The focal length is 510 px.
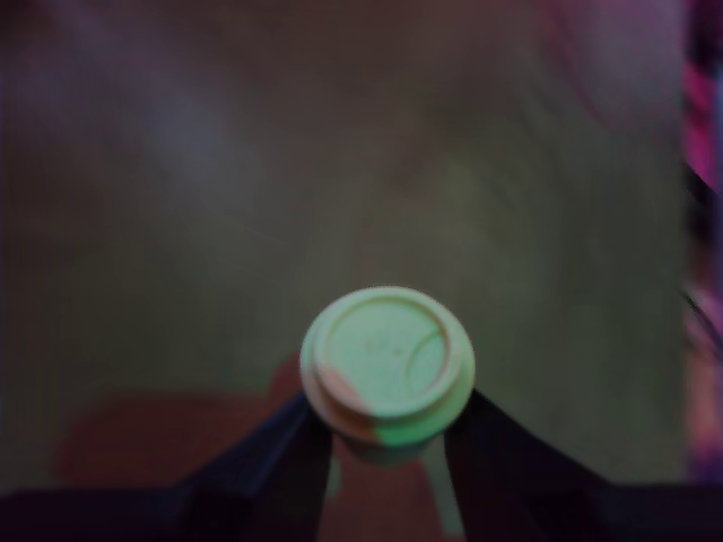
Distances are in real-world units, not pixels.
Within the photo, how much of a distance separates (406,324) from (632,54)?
0.343 metres

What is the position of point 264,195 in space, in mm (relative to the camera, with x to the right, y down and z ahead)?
(-51, -40, 258)

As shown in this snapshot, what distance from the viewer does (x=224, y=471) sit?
0.082 metres

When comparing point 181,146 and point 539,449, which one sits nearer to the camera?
point 539,449

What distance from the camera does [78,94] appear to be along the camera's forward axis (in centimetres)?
28.4

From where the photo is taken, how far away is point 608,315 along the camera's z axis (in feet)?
0.776

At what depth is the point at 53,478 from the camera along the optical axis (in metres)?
0.184

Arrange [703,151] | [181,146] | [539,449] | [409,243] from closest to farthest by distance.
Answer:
1. [539,449]
2. [409,243]
3. [181,146]
4. [703,151]

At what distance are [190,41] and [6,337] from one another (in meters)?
0.205

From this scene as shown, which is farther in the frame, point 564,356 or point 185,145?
point 185,145

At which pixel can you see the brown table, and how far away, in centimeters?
[171,226], 24.4 centimeters

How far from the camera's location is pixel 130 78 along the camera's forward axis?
0.294 meters

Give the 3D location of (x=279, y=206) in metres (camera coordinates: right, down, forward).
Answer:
(-0.043, -0.035, 0.255)

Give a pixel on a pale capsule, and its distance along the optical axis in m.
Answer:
(386, 366), 0.089 m

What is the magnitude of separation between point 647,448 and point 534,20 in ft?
0.952

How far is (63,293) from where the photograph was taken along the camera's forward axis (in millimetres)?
221

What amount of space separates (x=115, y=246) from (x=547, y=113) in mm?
250

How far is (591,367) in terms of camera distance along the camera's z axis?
0.222m

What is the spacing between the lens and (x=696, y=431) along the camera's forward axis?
211 millimetres
